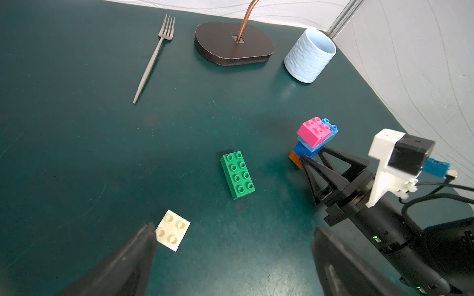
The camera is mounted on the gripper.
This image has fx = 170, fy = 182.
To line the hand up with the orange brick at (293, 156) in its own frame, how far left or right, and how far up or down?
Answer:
10.9 centimeters to the right; 7.0 centimeters down
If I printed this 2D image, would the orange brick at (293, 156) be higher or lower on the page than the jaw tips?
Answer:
higher
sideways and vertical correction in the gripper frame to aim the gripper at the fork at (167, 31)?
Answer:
14.7 centimeters to the left; 13.0 centimeters up
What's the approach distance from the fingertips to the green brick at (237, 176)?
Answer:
13.6 centimeters
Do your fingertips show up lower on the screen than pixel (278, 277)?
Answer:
no
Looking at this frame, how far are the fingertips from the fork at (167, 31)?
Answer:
40.8 centimeters
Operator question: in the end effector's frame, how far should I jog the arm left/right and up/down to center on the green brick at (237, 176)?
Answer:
0.4 centimeters to the right; 6.2 centimeters down
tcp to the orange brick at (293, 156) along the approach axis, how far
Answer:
20.3 centimeters
